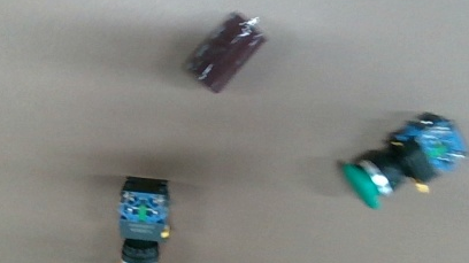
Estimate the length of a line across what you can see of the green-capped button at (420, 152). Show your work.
True span ~ 8.2 cm
Endpoints: (355, 193), (458, 130)
Apparent span = sqrt((458 - 355)**2 + (193 - 130)**2) = 121 px
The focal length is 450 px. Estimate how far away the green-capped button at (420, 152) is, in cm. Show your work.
Distance = focal length * true span / apparent span = 450 * 8.2 / 121 = 30.5 cm
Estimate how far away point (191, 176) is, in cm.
34.7
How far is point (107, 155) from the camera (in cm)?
34.4
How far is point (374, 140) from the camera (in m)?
0.335
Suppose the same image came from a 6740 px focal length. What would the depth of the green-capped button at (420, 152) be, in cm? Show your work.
Distance = focal length * true span / apparent span = 6740 * 8.2 / 121 = 456.8 cm
